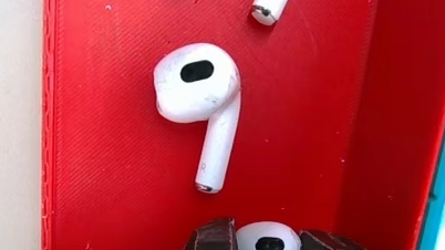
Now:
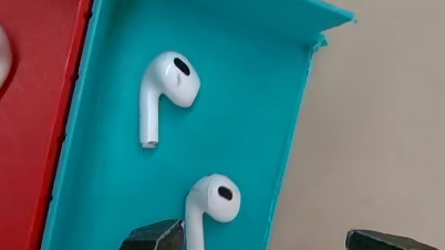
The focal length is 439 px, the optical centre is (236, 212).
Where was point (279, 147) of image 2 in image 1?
out of view
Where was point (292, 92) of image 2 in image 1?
out of view
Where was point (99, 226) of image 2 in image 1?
hidden
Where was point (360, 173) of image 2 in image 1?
out of view
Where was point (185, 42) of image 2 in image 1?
out of view
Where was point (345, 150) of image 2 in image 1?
out of view
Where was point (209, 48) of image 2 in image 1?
out of view
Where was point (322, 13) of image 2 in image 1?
out of view
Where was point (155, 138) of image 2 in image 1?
out of view
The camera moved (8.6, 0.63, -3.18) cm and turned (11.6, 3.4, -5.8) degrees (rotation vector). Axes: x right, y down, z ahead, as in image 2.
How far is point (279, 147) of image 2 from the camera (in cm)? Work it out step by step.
Match in image 1: out of view, so can't triangulate
Estimated depth ≈ 16.4 cm
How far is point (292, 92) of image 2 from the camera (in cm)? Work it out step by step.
Match in image 1: out of view, so can't triangulate
Estimated depth ≈ 16.3 cm
